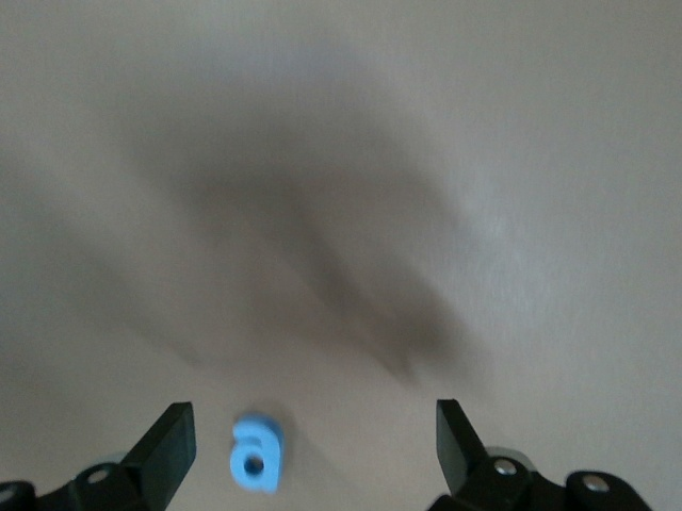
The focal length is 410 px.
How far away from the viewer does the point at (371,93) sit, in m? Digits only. 0.169
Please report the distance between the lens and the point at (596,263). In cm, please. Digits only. 17.0
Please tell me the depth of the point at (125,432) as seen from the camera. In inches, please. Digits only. 8.0
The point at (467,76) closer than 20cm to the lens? Yep.
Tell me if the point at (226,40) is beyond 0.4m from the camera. Nope.
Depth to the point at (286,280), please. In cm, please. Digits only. 18.3
